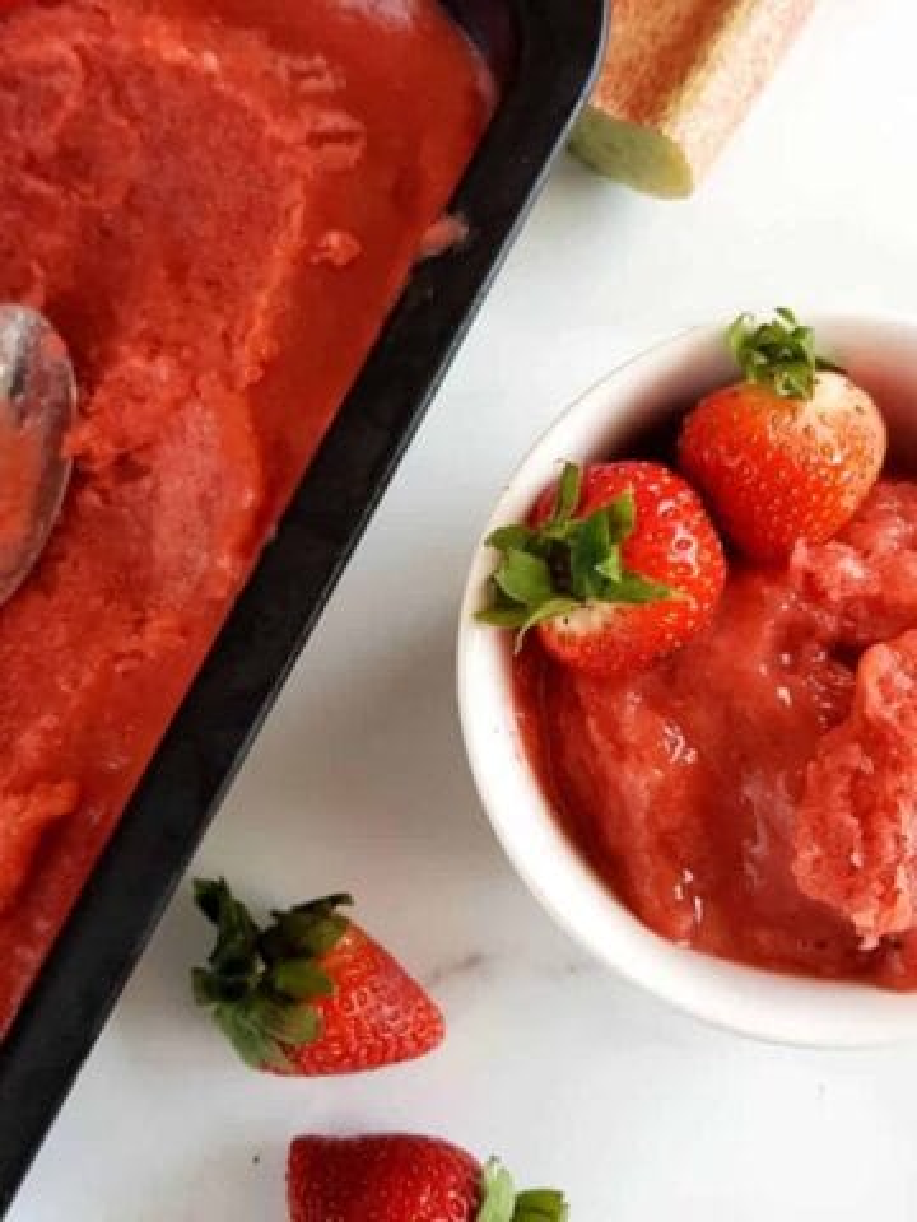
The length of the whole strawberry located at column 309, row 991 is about 45 mm.
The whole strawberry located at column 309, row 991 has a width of 30 mm.
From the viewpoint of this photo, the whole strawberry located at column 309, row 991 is 520 mm away.
